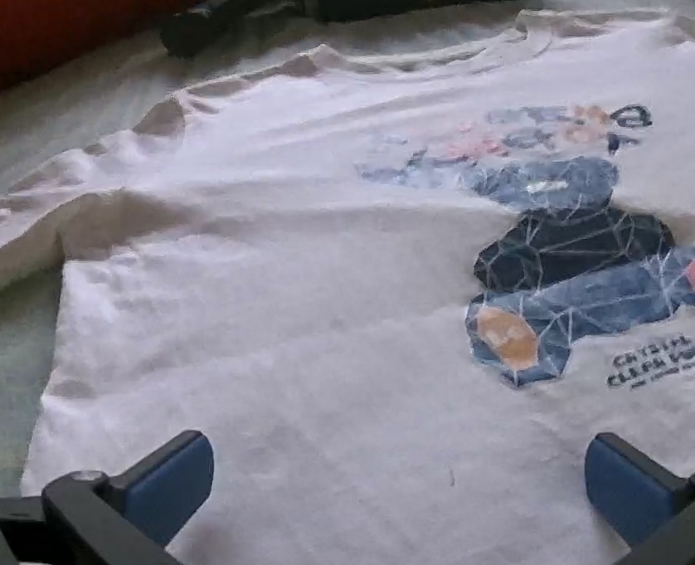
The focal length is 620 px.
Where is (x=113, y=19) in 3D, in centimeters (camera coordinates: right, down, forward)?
(-27.3, -29.9, 62.8)

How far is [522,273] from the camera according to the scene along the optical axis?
0.685 feet

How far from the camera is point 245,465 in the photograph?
0.165 meters

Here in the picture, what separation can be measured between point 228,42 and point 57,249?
0.326m

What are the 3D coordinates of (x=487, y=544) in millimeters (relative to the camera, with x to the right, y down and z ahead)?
(32, 62, 135)

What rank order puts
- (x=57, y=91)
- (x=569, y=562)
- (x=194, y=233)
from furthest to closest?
(x=57, y=91) > (x=194, y=233) > (x=569, y=562)

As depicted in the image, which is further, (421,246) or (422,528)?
(421,246)

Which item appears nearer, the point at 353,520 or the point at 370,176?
the point at 353,520

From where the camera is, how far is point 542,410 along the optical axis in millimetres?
164

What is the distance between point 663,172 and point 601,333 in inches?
4.10

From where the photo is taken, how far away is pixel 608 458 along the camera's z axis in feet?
0.391

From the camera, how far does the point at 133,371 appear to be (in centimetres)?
20.1

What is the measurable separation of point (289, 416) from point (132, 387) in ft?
0.190

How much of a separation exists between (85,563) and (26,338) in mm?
180

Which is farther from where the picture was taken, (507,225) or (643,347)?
(507,225)

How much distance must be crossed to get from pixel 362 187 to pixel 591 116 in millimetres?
126

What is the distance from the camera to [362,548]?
140mm

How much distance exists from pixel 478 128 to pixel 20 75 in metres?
0.567

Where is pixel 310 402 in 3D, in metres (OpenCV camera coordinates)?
(-0.011, 0.035, 0.179)

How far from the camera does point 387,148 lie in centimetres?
28.9

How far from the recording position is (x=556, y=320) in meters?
0.190

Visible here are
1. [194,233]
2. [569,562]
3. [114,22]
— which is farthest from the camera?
[114,22]

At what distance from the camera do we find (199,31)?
496 mm
